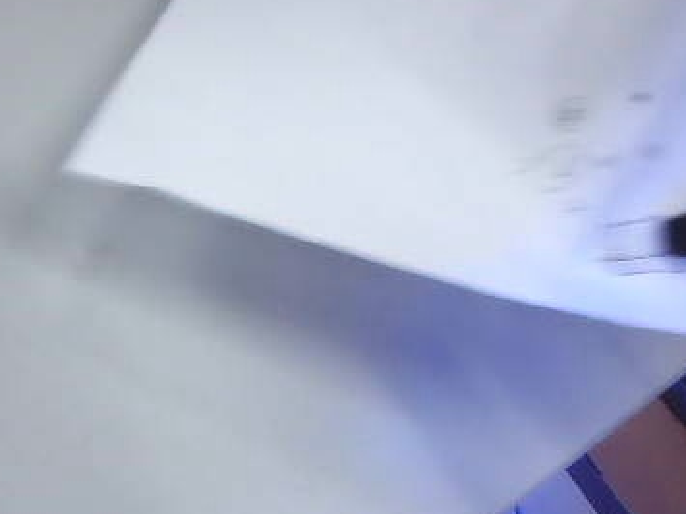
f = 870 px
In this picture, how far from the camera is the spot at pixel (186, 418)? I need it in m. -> 0.28
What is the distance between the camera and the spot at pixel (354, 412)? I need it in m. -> 0.31
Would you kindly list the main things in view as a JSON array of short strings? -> ["white sheet with faint dark marks", "pale grey surface", "dark object at the right edge", "reddish-brown and blue area in the bottom right corner"]
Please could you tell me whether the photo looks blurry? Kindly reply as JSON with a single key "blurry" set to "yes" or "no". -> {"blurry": "yes"}
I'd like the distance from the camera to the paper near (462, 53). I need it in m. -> 0.42
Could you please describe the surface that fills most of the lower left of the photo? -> It is a plain, pale grey or whitish surface with a soft bluish shadow across it.
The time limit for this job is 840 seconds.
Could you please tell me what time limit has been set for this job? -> The time limit for this job is 840 seconds.
